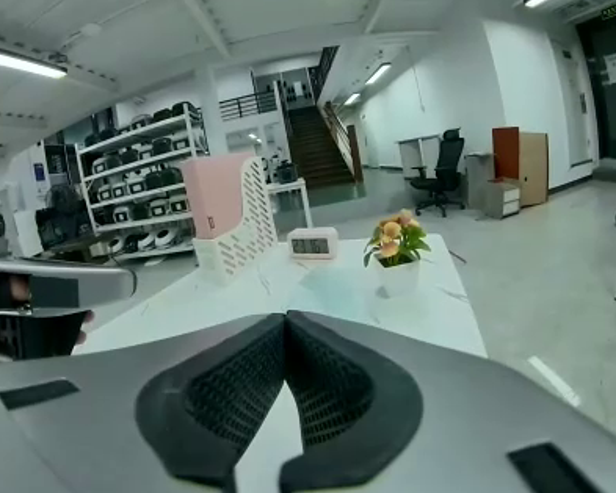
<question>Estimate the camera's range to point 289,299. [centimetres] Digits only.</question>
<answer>49.0</answer>
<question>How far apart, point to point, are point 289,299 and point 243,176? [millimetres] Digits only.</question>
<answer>356</answer>
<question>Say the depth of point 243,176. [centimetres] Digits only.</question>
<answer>61.7</answer>
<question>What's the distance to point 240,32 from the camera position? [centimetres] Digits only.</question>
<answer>216.0</answer>
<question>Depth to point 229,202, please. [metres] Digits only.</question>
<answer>0.578</answer>
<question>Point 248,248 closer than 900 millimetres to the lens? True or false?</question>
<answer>True</answer>
